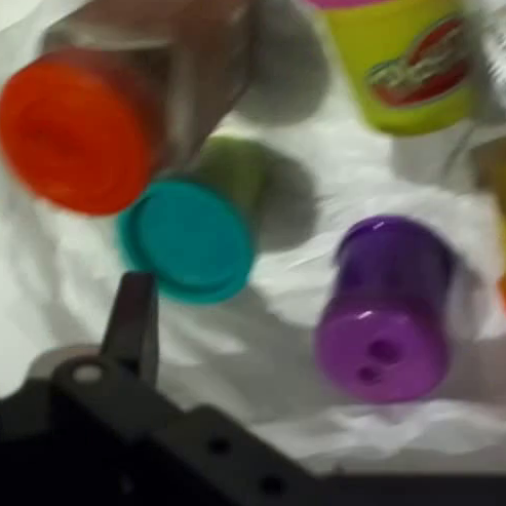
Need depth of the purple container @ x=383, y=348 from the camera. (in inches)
10.3 in.
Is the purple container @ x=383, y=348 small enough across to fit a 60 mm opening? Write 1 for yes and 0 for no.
1
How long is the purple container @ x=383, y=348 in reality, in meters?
0.070 m.
